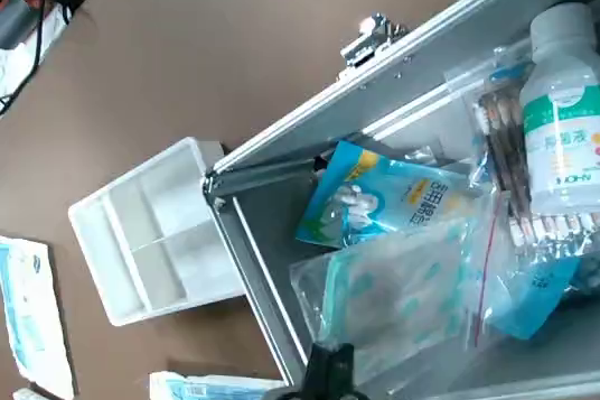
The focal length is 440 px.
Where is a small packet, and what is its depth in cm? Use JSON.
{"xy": [369, 196], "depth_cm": 27.8}
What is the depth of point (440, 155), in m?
0.292
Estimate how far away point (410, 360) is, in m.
0.163
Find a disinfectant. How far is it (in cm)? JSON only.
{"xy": [571, 96], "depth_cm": 19.3}
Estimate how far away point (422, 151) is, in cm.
29.6
